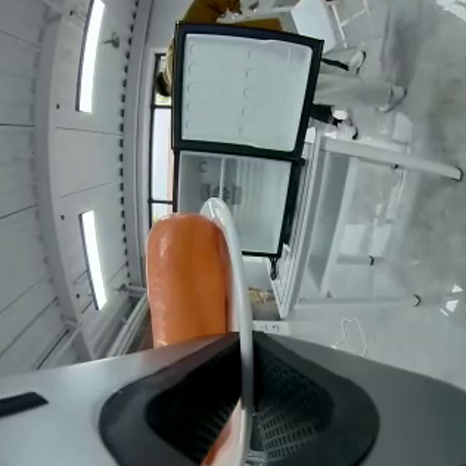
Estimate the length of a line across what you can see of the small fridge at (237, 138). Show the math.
True size ~ 43.8 cm
Edges: (173, 129), (302, 148)
Size in the image = sqrt((302 - 173)**2 + (148 - 129)**2) = 130 px
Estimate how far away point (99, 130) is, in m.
2.587
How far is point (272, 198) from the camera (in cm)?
107.2
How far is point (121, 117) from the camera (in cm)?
310.3
